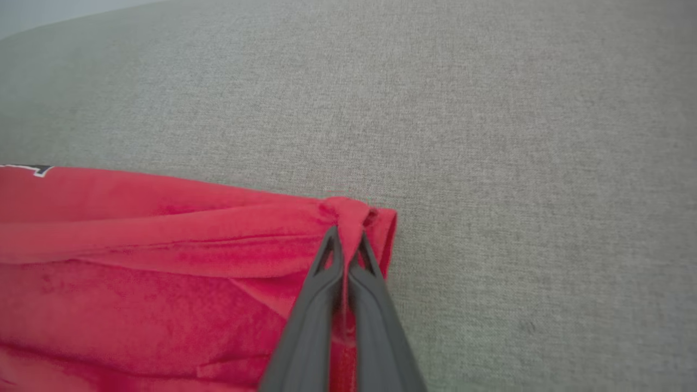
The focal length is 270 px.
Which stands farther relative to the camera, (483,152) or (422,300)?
(483,152)

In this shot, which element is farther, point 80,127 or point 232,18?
point 232,18

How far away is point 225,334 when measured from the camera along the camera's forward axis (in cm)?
11.6

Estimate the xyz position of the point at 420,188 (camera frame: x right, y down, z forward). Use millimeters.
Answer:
(37, -4, 136)

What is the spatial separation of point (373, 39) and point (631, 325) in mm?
214

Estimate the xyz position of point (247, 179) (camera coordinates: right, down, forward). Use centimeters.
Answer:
(-5.6, -0.9, 15.2)

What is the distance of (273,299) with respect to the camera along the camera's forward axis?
0.382 ft

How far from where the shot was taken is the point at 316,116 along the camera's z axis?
165 mm

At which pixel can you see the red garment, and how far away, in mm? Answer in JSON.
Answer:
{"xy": [136, 261], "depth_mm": 129}

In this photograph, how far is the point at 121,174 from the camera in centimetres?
15.4

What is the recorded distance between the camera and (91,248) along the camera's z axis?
0.13 m

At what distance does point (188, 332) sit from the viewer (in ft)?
0.39

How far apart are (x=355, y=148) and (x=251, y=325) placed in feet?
0.34

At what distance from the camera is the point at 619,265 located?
0.365ft

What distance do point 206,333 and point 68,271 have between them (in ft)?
0.30

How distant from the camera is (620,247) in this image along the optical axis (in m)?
0.11

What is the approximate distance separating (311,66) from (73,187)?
0.17 metres

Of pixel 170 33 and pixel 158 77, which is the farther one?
pixel 170 33
